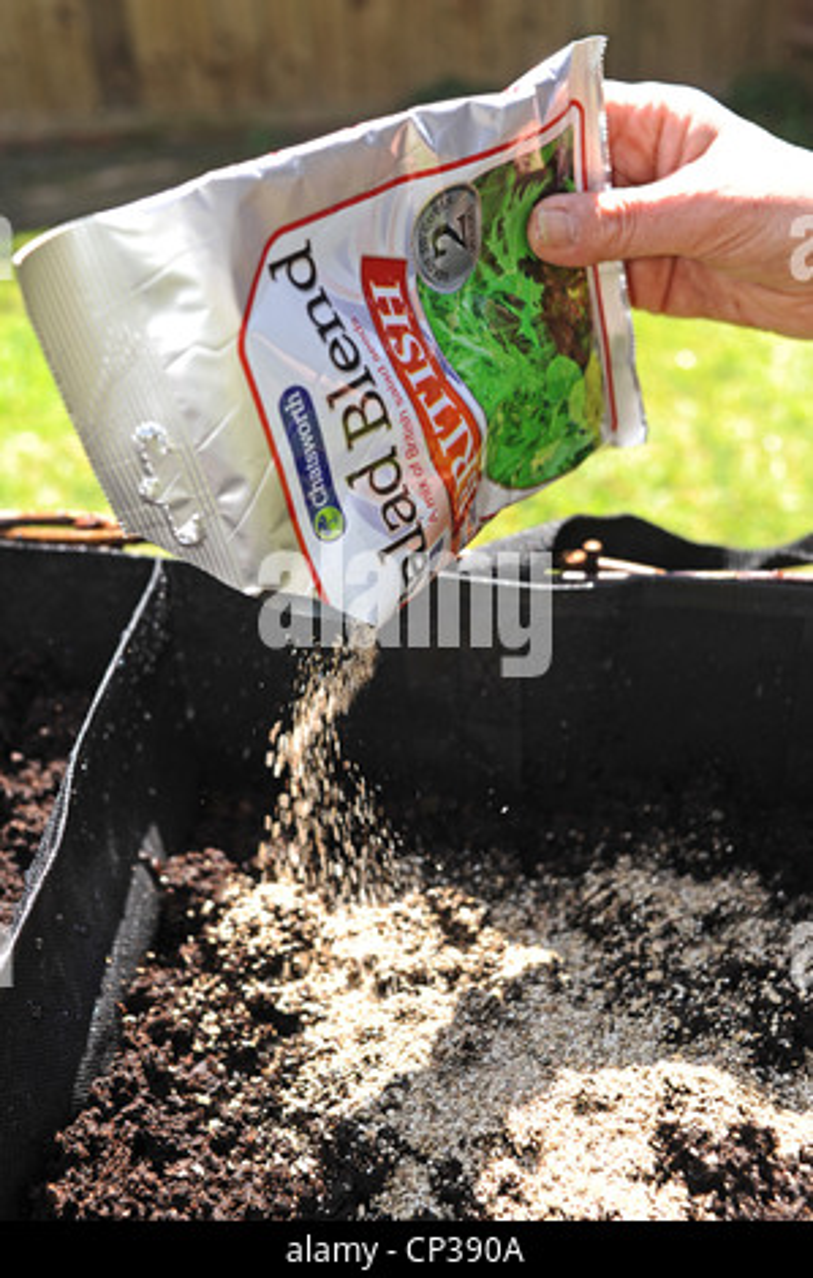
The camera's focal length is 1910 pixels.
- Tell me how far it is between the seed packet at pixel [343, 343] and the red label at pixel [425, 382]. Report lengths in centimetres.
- 3.1 centimetres.
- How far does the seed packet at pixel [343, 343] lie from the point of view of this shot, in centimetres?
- 51.3 centimetres.
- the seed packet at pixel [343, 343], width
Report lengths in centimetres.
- 12.0 centimetres.
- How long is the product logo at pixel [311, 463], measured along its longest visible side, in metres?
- 0.042 metres.
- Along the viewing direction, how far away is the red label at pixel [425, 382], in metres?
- 0.533 metres.
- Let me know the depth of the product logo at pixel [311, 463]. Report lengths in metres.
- 0.510 metres.
